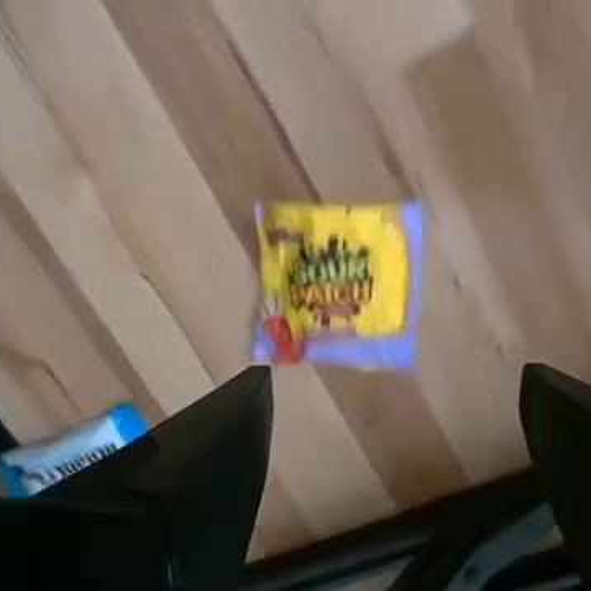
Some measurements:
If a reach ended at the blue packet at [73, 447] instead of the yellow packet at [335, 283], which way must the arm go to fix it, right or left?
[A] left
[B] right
B
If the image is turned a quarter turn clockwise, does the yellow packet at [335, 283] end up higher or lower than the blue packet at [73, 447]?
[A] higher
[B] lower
B
